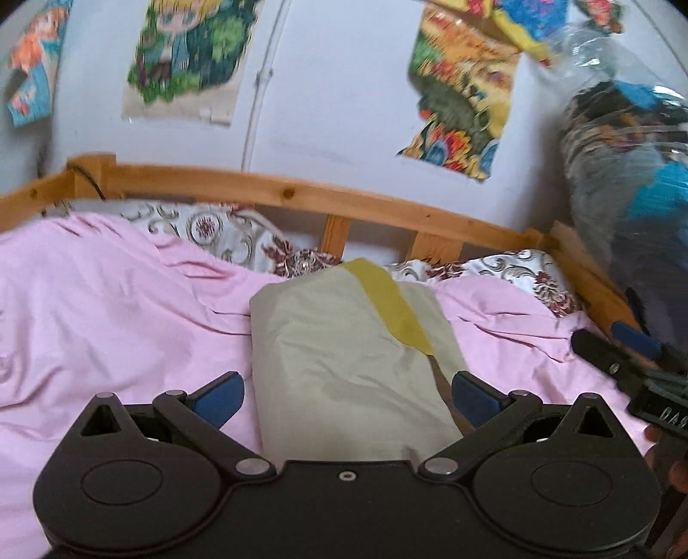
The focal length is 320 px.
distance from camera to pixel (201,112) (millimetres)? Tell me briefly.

It's roughly 514mm from the lens.

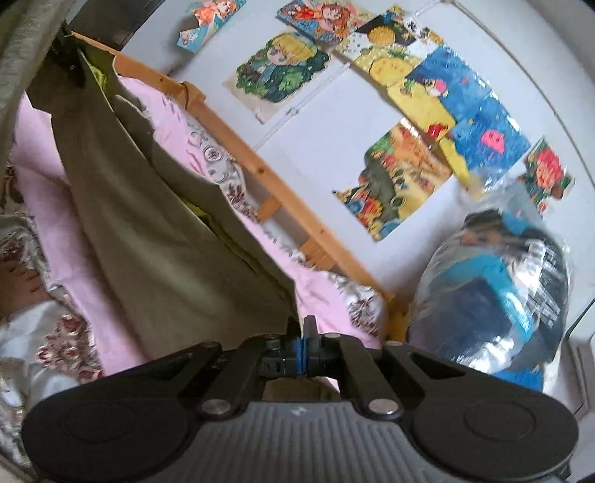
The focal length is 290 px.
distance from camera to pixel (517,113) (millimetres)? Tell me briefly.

It's roughly 777mm from the lens.

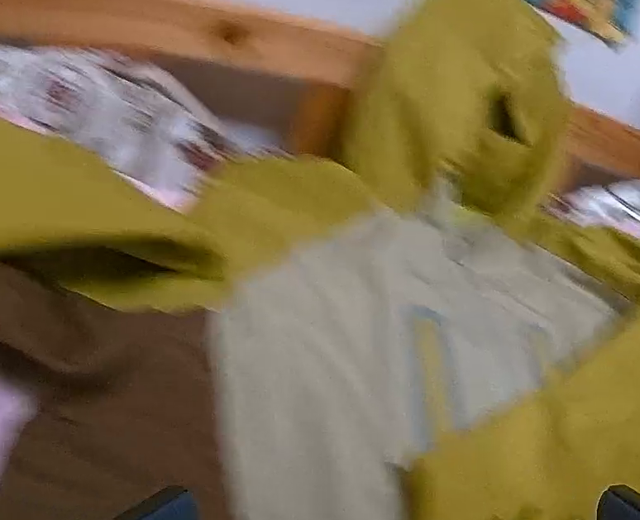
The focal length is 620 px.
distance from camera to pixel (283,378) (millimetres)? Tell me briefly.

It's roughly 345mm from the lens.

